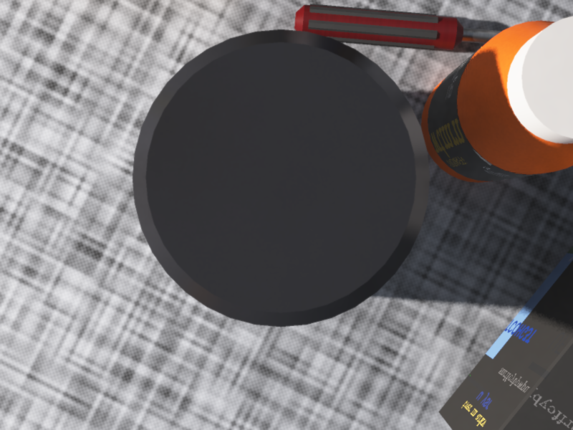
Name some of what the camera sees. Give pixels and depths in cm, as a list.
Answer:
- can (281, 178): 20.6 cm

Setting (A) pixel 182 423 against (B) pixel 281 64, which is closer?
(B) pixel 281 64

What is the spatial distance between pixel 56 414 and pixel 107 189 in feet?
0.283

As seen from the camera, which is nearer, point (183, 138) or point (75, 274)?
point (183, 138)

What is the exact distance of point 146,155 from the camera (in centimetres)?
20.7

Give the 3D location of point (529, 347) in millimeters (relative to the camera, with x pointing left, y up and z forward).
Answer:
(-81, -44, 280)

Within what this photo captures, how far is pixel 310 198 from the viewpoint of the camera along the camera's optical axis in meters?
0.206

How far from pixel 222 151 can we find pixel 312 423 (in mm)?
147

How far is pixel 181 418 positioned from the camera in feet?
1.038

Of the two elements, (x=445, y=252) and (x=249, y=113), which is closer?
(x=249, y=113)

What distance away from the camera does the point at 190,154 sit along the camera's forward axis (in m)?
0.206

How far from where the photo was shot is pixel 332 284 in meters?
0.206

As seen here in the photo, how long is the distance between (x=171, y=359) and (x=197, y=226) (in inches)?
4.86

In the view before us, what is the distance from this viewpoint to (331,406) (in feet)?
1.038

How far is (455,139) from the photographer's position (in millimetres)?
263

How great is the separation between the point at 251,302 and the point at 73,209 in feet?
0.436

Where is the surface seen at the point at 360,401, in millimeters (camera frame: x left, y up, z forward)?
(-28, -70, 316)

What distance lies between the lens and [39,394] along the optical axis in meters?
0.316
